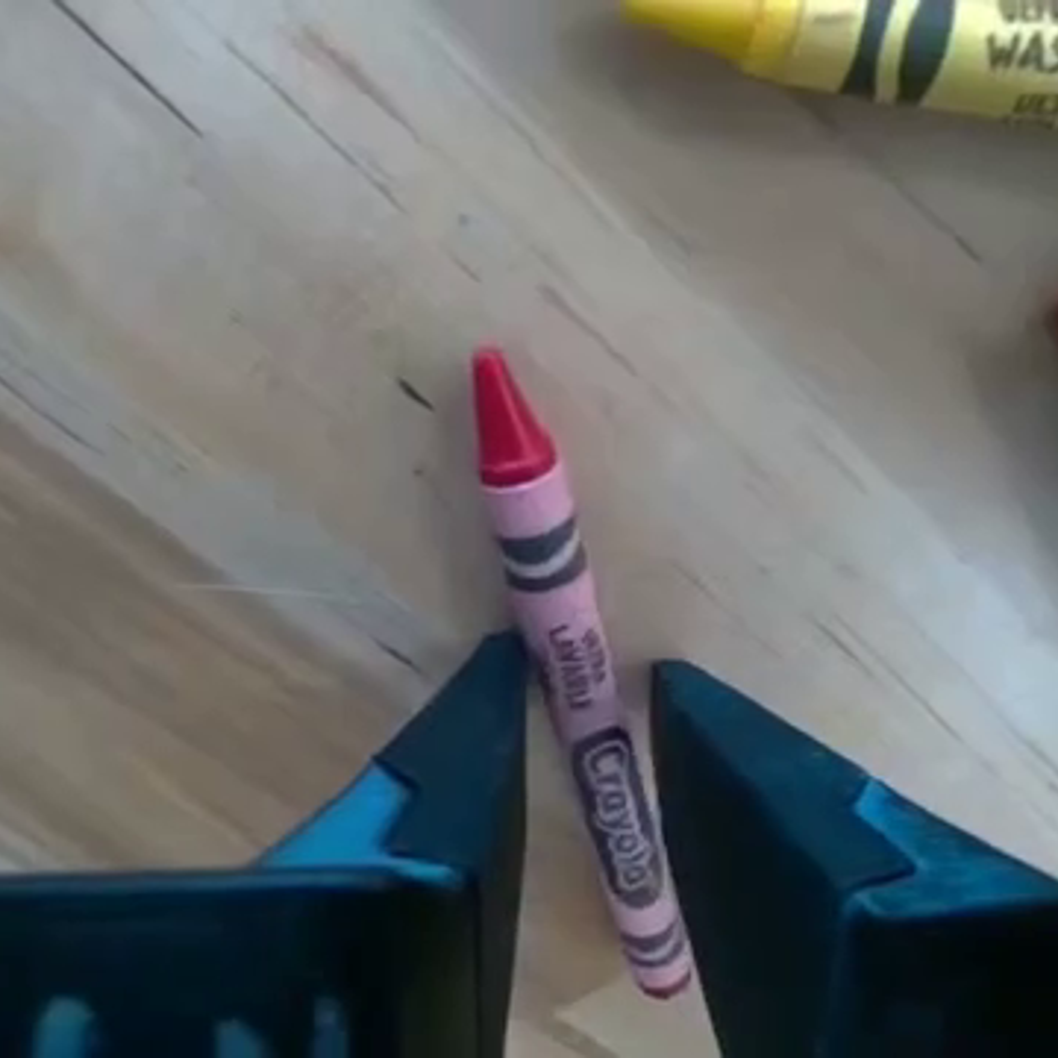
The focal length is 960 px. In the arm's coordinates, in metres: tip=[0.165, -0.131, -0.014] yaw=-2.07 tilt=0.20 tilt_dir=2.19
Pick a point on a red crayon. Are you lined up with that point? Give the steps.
Red crayon: pixel (551, 589)
Where the gripper would land: (615, 692)
Offset right in the picture ~ -0.007 m
Offset up in the picture ~ 0.018 m
Picture right, in the arm's axes = (cos(yaw), sin(yaw)) = (cos(-2.07), sin(-2.07)) = (-0.479, -0.878)
Picture up, in the arm's axes = (-sin(yaw), cos(yaw)) = (0.878, -0.479)
Move = offset right * picture right + offset up * picture up = -0.007 * (-0.479, -0.878) + 0.018 * (0.878, -0.479) = (0.019, -0.002) m
Goal = tip + move = (0.165, -0.131) + (0.019, -0.002) = (0.184, -0.133) m
Distance to move = sqrt(0.019**2 + (-0.002)**2) = 0.019 m
Lined up (within 0.02 m)? 0.019 < 0.02, so yes
